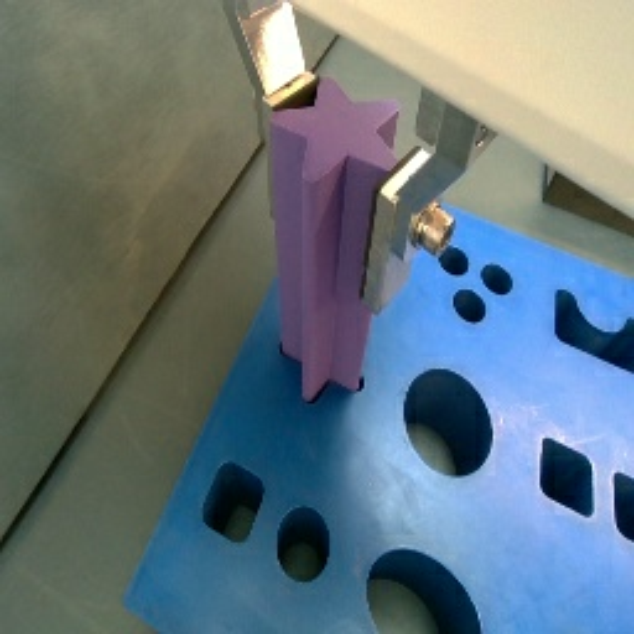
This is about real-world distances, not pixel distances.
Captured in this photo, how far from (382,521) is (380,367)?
5.6cm

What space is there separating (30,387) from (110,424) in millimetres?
45

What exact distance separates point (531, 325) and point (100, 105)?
28.2 centimetres

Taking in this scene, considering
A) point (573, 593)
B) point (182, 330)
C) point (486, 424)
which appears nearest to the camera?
point (573, 593)

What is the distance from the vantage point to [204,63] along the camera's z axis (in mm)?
314

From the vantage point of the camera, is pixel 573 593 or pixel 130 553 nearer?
pixel 573 593

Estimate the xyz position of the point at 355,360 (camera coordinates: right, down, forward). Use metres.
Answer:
(0.020, 0.013, 0.171)

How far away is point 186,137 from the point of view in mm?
298

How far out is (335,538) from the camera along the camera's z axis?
0.155 m

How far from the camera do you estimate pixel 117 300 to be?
25.1 cm

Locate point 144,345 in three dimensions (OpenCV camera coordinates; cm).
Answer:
(-11.2, 1.3, 26.4)

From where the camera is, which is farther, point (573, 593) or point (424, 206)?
point (573, 593)

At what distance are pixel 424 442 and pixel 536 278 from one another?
10.2cm

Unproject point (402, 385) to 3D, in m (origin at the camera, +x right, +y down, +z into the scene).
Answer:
(0.045, 0.024, 0.189)

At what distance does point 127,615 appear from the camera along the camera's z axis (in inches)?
7.55

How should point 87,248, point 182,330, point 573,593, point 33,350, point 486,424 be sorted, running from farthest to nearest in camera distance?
point 182,330 > point 87,248 > point 33,350 > point 486,424 > point 573,593

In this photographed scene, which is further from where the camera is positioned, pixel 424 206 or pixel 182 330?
pixel 182 330

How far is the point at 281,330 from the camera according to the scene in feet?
0.660

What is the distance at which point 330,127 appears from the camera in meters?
0.130

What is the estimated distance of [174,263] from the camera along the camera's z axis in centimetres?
28.5

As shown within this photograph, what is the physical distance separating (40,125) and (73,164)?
0.86 inches

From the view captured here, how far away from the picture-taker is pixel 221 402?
0.181m

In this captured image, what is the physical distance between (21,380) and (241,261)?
151mm
